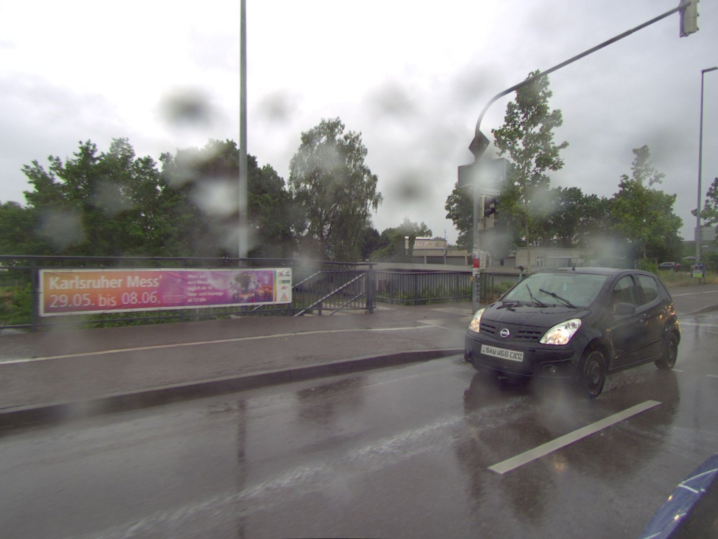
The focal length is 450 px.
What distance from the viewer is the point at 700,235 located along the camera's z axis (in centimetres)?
2750

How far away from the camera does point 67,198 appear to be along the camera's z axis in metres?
29.3

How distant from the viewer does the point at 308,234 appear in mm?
41588

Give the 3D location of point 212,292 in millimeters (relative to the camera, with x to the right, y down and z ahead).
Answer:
(-3125, 468, 9311)

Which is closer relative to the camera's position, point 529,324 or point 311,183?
point 529,324

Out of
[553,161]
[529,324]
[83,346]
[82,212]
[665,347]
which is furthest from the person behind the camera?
[82,212]

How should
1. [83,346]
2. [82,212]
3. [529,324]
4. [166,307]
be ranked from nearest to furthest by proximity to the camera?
1. [529,324]
2. [83,346]
3. [166,307]
4. [82,212]

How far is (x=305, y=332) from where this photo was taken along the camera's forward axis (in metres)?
8.04

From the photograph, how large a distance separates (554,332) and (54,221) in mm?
34941

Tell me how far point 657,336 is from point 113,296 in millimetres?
8789

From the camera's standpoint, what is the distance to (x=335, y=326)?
29.5 feet

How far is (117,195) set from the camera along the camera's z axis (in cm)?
3667

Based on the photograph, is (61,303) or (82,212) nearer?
(61,303)

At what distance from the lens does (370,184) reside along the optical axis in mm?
42545

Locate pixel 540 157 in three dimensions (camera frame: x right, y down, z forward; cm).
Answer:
(704, -417, 1772)

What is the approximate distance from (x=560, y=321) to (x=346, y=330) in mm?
4119

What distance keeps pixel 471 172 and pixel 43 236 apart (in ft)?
96.8

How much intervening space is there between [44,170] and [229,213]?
13.0m

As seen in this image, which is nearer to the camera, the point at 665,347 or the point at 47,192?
the point at 665,347

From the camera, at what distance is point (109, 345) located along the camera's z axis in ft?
21.5

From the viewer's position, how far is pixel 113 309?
26.8ft

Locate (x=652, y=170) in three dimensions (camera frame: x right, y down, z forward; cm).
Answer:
(1594, -517, 2507)

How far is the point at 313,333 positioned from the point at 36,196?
30.1 m
